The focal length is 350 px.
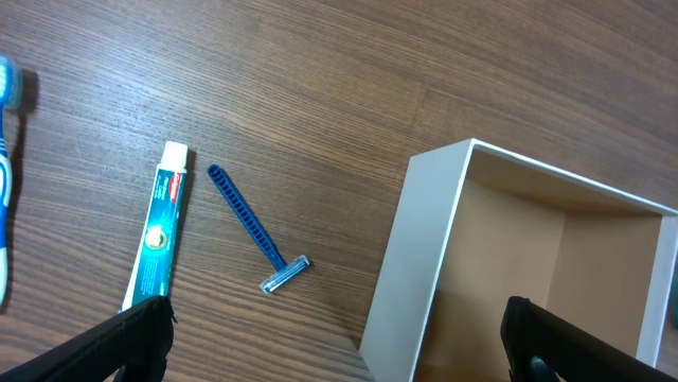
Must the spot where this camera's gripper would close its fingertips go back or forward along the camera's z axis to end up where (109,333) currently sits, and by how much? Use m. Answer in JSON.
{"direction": "back", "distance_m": 0.025}

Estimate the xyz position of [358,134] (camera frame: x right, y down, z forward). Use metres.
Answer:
(0.017, -0.053, 0.314)

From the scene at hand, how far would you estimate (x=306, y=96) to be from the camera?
30.6 centimetres

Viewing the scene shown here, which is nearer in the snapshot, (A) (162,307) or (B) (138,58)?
(A) (162,307)

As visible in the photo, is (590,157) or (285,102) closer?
(285,102)

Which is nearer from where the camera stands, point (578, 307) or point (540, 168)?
point (540, 168)

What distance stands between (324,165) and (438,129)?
115 mm

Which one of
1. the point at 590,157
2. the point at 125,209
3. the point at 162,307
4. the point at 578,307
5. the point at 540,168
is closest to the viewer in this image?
the point at 162,307

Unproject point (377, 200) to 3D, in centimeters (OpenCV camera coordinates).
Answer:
(3.5, 0.7, 31.5)

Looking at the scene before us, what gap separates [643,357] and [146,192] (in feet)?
1.32

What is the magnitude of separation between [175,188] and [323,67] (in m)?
0.16

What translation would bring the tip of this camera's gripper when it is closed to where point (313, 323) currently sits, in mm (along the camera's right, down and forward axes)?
(-23, 81, 206)

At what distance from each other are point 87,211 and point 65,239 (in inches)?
1.03

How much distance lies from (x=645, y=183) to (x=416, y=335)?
1.140 ft

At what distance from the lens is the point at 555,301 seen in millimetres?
337

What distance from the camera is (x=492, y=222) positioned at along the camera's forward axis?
336 millimetres

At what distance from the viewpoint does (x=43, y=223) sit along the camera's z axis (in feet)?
0.86

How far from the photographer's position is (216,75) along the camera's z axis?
0.954 ft

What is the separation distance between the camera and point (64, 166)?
0.27 m

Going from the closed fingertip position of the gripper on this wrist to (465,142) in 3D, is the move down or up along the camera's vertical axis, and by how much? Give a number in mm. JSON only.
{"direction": "up", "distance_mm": 67}

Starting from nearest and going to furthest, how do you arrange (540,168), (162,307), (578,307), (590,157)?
(162,307)
(540,168)
(578,307)
(590,157)

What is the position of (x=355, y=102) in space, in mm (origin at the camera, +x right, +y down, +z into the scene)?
(14, -82, 314)

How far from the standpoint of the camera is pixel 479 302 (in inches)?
13.04

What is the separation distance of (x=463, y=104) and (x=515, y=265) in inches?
6.60

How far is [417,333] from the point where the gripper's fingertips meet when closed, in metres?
0.14

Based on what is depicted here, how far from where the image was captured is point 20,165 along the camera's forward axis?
0.855 feet

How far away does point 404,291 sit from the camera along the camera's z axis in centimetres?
25.1
